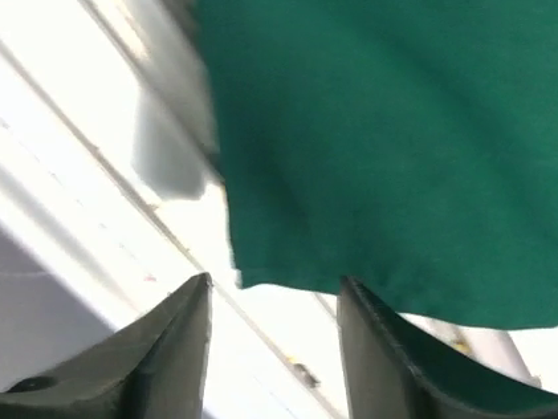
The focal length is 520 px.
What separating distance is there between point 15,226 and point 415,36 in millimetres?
140

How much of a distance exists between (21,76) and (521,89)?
0.147 m

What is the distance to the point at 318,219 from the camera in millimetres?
172

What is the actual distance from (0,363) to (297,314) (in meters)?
0.120

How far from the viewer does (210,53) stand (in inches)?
5.81

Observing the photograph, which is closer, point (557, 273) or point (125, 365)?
point (125, 365)

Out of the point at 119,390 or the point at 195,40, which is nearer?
the point at 119,390

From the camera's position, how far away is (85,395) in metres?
0.066

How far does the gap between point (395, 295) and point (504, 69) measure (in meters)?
0.080

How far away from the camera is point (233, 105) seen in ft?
0.509

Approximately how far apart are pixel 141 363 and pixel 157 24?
9.8 centimetres

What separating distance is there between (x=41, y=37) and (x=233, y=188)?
6.9 cm

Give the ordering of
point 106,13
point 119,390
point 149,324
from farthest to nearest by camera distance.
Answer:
1. point 106,13
2. point 149,324
3. point 119,390

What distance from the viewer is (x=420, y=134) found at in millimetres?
161

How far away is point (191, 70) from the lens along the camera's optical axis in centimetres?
15.1

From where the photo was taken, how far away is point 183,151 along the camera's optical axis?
0.536 ft

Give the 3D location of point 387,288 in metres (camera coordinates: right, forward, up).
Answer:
(0.037, 0.180, -0.027)

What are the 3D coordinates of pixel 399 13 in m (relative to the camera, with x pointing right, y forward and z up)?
(0.033, 0.146, 0.054)

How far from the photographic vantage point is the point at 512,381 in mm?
75

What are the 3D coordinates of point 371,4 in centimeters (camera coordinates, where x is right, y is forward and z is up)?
(2.5, 14.4, 5.6)

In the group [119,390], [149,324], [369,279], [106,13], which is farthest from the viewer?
[369,279]

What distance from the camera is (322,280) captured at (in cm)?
18.1

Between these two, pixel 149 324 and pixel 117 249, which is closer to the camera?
pixel 149 324
